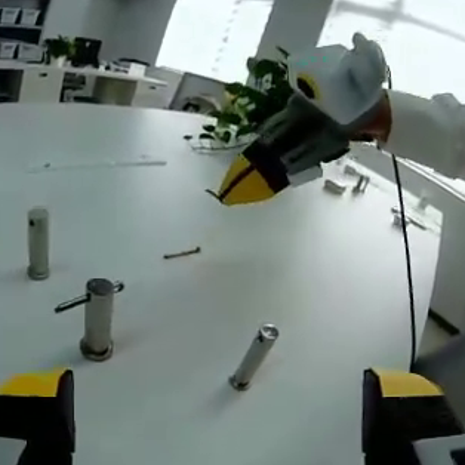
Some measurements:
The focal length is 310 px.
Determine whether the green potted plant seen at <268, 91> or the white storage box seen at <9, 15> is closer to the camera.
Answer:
Between the green potted plant seen at <268, 91> and the white storage box seen at <9, 15>, the one that comes first in depth is the green potted plant.
